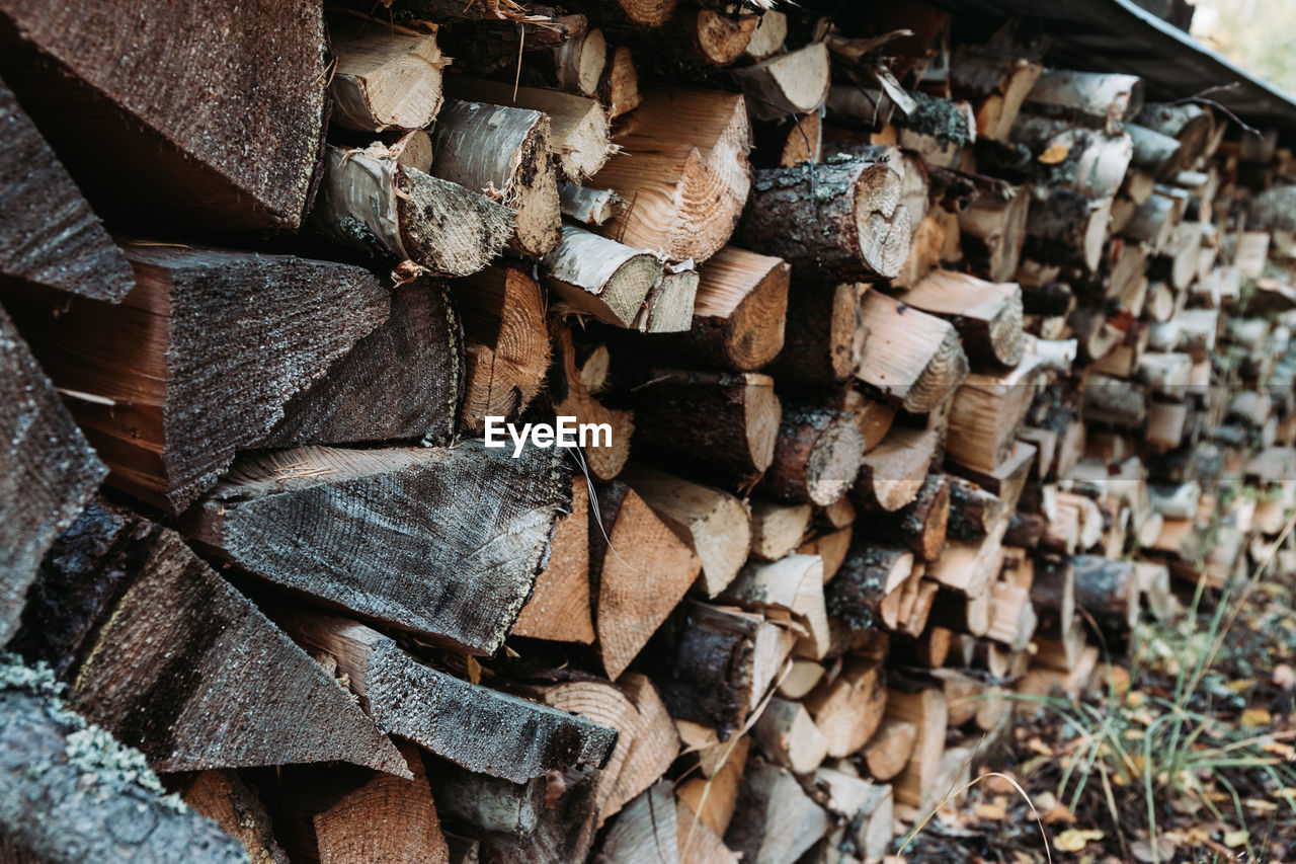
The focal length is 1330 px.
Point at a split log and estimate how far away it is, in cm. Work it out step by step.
Position in the image: (180, 655)
Edge pixels: (45, 569), (406, 772)
Apparent size = √((406 - 45)² + (772 - 569)²) = 414 px
Real size ≈ 20.0 cm
Distance = focal length · real size / apparent size = 1330 · 20.0 / 414 = 64.3 cm
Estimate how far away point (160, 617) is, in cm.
63.4
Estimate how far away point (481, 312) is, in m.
0.83
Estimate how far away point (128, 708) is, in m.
0.63
